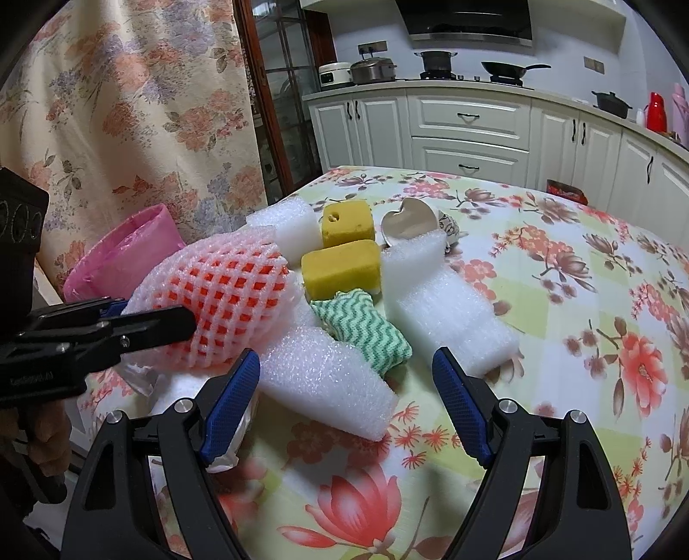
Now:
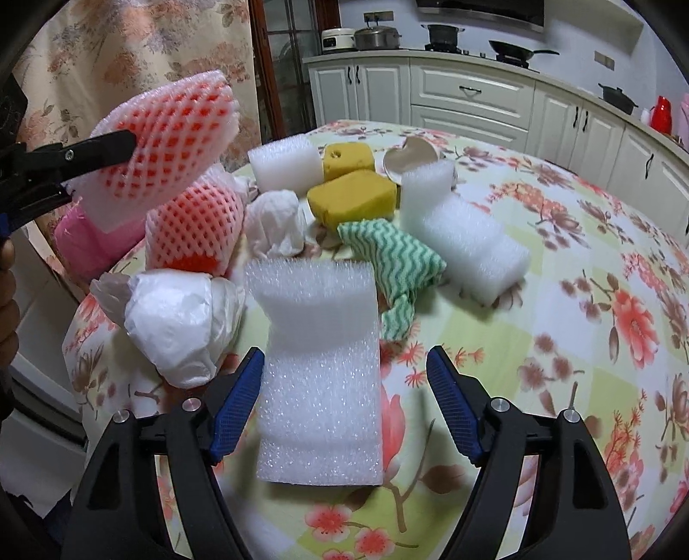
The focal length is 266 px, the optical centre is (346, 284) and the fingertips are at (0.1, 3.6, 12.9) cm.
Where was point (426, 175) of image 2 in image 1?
[409, 254]
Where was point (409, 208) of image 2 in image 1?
[390, 290]
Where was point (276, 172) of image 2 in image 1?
[274, 242]
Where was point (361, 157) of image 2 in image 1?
[360, 221]
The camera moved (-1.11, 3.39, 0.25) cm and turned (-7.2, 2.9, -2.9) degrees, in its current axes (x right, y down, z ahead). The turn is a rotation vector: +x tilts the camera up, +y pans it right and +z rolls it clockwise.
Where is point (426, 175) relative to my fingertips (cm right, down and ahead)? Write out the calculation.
Match in image 1: (409, 254)
Lens distortion: too large to triangulate
Estimated depth ≈ 15.9 cm
Right of the camera ≈ 5.3 cm
Down from the camera ≈ -7.2 cm
Offset = (right, down, depth) - fingertips = (5.3, -7.2, 15.9) - (0.1, 3.6, 12.9) = (5.2, -10.8, 3.0) cm
Is that point where the fingertips would close? no
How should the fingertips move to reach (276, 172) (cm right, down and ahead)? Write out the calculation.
Match in image 1: (274, 242)
Lens distortion: too large to triangulate
Estimated depth ≈ 23.7 cm
Right of the camera ≈ -6.8 cm
Down from the camera ≈ -11.0 cm
Offset = (right, down, depth) - fingertips = (-6.8, -11.0, 23.7) - (0.1, 3.6, 12.9) = (-6.9, -14.6, 10.8) cm
Is that point where the fingertips would close? no
